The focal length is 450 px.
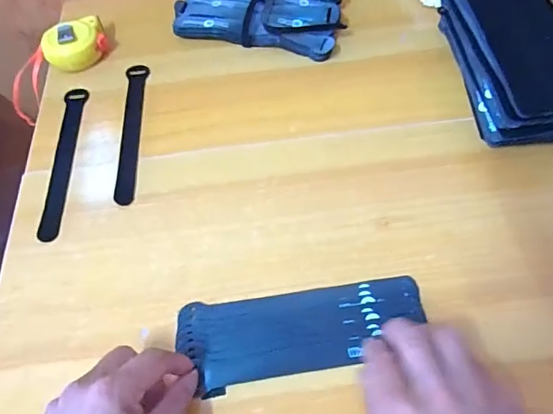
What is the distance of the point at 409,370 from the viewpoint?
28.8cm

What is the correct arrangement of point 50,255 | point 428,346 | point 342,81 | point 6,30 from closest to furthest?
point 428,346 < point 50,255 < point 342,81 < point 6,30

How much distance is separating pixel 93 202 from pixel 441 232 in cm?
33.9

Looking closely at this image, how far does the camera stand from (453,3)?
47.5cm

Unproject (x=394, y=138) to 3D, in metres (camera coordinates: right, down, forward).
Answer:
(0.125, -0.073, 0.478)

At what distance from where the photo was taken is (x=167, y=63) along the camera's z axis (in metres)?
0.552

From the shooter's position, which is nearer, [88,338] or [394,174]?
[88,338]

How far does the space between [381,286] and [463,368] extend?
0.112 meters

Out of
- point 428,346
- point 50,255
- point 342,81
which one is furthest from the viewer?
point 342,81

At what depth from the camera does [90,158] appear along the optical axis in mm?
484

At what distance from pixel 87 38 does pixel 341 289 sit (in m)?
0.424

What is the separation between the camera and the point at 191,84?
0.536 metres

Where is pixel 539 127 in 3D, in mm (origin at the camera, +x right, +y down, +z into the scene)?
(246, -75, 419)

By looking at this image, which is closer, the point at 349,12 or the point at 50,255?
the point at 50,255

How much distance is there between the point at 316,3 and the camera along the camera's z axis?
56.4cm

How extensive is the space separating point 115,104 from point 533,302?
0.467m

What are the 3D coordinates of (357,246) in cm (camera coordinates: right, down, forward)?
(7.7, 3.7, 42.8)

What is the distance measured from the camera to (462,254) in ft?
1.338

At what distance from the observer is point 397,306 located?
373 mm

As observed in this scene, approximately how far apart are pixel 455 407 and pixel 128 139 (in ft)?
1.303

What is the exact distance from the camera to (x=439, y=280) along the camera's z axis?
39.7 centimetres

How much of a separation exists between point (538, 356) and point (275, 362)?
0.691 feet

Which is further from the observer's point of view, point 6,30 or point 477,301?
point 6,30
